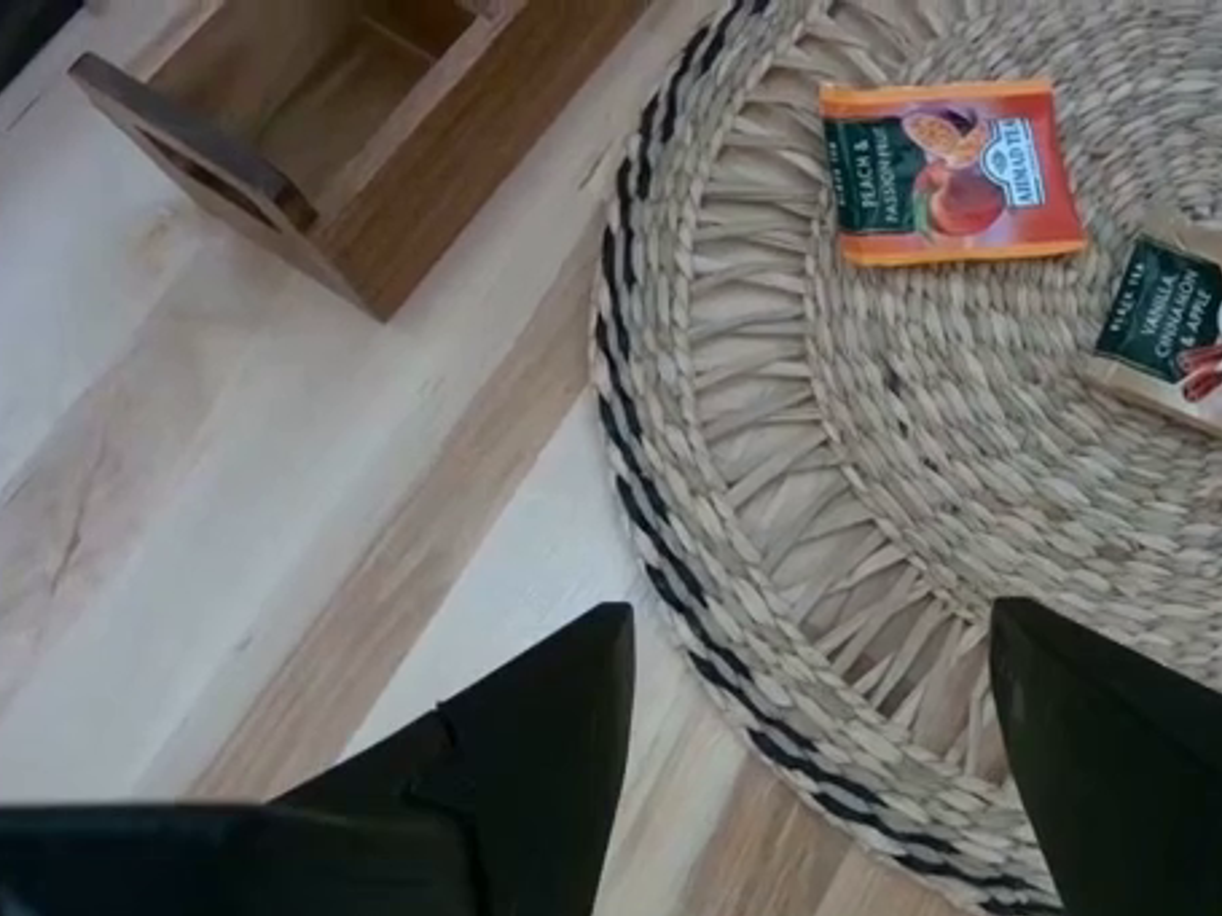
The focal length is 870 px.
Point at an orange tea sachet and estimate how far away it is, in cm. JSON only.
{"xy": [944, 159], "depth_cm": 26.9}
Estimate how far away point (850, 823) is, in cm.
23.0
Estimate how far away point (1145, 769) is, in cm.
7.2
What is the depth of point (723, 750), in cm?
23.5
